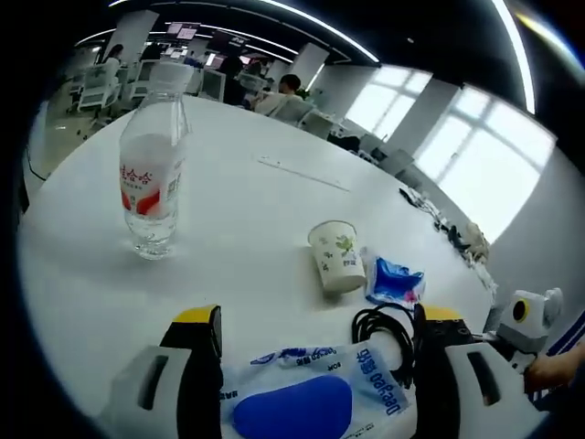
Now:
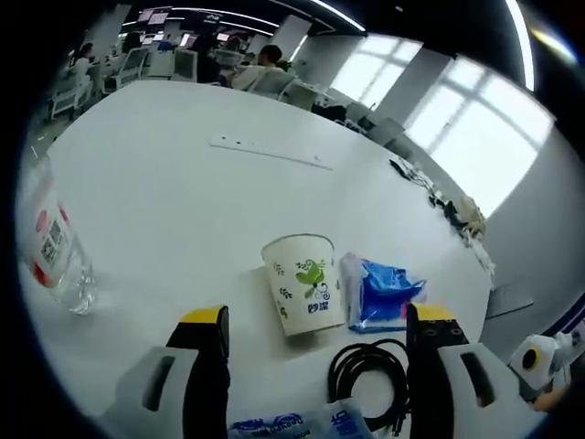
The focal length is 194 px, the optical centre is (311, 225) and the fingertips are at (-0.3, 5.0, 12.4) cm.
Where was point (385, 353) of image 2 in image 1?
[394, 320]
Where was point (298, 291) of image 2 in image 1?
[337, 252]
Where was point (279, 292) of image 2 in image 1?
[323, 255]
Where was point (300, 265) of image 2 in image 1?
[338, 238]
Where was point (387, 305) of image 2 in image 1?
[394, 288]
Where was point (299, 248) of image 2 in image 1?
[336, 229]
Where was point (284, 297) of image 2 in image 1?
[327, 257]
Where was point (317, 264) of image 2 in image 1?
[348, 239]
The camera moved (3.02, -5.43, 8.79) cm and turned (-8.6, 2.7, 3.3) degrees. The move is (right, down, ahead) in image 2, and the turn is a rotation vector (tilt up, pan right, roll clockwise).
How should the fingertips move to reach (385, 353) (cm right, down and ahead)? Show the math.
Same point in image 1: (394, 320)
Lens distortion: too large to triangulate
Estimated depth: about 17.7 cm
Right of the camera: about 8.5 cm
Down from the camera: about 14.8 cm
Offset = (right, down, depth) - fingertips = (8.5, 14.8, 17.7) - (-0.3, 5.0, 12.4) = (8.8, 9.8, 5.3) cm
Is that point where the fingertips would close? no
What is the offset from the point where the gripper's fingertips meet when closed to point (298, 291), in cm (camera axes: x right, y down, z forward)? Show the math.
Same point in image 1: (337, 252)
Lens distortion: small
With the camera's turn undone = (337, 252) rotated by (8.6, -2.7, -3.3) degrees = (328, 221)
Disparity in y = 221 - 291 = -70 px
Pixels from centre = 221 - 225 = -4 px
Depth = (focal length * move down - pixels from centre * move ahead) / disparity = (194 * (-5.43) - (-4) * 8.79) / (-70) = (-1053.42 - (-35.16)) / (-70) = -1018.26 / (-70) = 14.5 cm
Right of the camera: about -1.0 cm
Down from the camera: about 5.1 cm
Offset = (right, down, depth) - fingertips = (-1.0, 5.1, 14.5) - (-0.3, 5.0, 12.4) = (-0.7, 0.1, 2.1) cm
Is that point where the fingertips would close? no
